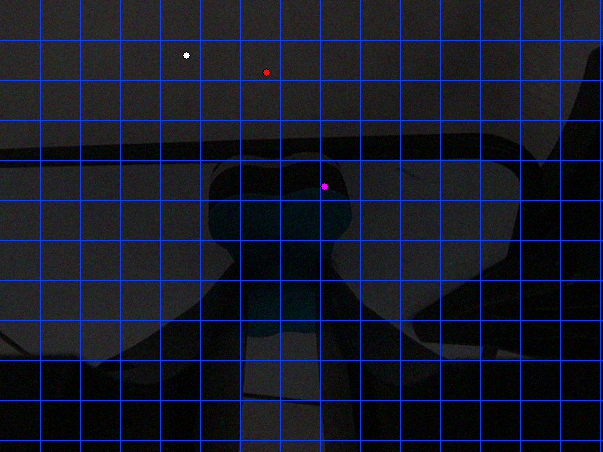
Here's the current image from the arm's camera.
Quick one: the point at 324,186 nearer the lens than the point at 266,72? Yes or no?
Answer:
Yes
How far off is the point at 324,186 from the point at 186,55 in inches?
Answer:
9.0
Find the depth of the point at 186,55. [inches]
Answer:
12.2
